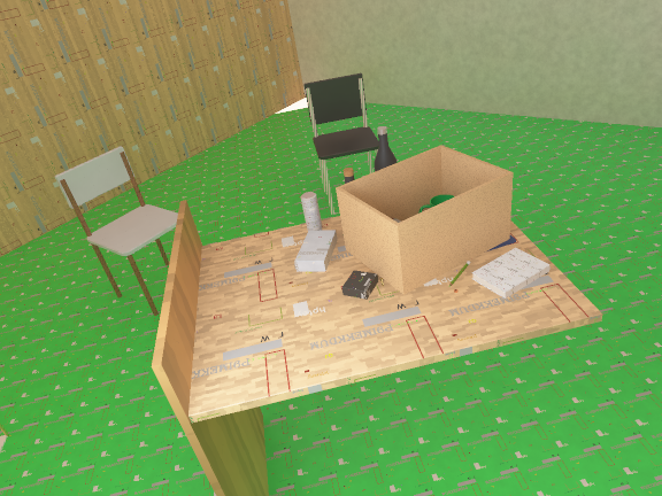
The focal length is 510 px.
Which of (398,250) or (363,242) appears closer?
(398,250)

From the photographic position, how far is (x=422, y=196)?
5.447 ft

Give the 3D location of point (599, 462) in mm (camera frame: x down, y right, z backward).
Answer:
(796, 998, -1840)

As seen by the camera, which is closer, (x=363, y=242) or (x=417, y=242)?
(x=417, y=242)

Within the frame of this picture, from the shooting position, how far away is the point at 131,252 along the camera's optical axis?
2.789m

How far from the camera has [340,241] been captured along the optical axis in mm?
1651

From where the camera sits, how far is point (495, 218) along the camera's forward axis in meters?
1.439

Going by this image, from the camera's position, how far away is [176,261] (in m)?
1.366

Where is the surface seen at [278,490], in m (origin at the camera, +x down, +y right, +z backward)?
(0.942, -0.202, -1.956)

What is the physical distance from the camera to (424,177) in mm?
1630

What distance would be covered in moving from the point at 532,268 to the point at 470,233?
0.620 ft

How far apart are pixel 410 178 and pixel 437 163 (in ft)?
0.360

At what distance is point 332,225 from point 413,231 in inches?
19.73

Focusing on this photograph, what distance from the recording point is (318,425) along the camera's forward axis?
2.181 metres

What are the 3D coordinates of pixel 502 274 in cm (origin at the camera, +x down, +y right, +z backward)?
(7.2, 46.2, -134.6)

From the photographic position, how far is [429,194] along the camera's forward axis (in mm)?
1672

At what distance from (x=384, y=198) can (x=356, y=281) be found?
31.7 cm

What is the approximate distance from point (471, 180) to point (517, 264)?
0.315m

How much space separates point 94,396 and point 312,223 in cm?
162.0

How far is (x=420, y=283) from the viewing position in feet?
4.544
